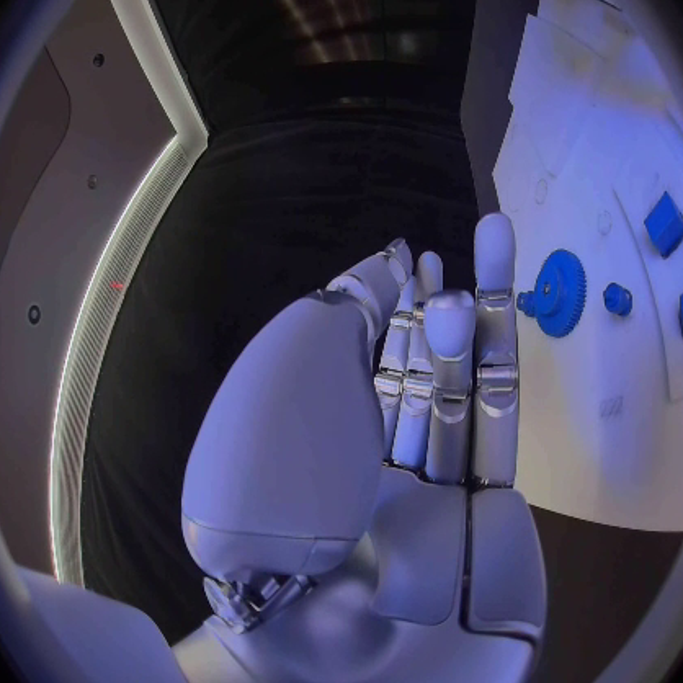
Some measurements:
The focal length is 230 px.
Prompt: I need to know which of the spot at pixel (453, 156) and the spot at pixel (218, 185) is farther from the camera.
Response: The spot at pixel (218, 185)

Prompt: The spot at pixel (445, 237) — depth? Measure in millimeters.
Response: 706 millimetres

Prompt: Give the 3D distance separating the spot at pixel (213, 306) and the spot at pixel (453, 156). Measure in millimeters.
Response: 1173 millimetres

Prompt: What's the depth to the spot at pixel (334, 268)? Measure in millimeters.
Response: 742 millimetres

